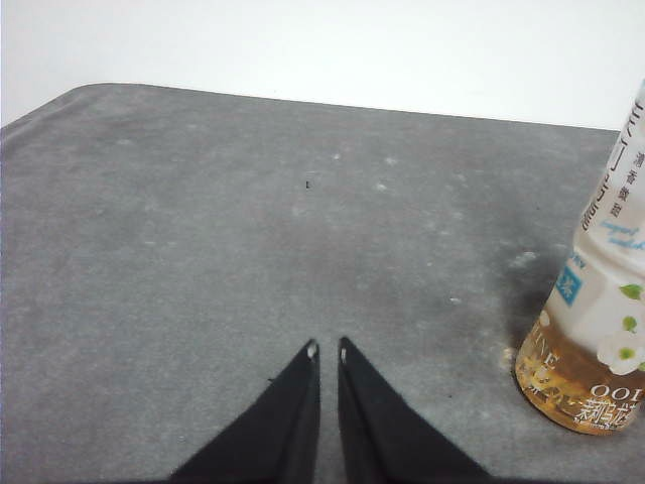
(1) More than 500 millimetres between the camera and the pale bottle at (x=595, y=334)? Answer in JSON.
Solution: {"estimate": false}
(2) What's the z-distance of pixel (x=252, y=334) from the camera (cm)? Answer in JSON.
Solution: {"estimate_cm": 28.4}
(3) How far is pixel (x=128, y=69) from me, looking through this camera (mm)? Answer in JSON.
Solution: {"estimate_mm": 655}
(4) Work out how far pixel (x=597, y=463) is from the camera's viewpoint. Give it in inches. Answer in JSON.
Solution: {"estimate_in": 9.1}
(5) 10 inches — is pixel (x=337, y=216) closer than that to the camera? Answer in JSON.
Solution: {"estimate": false}
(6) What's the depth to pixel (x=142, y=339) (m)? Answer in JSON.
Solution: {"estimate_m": 0.274}
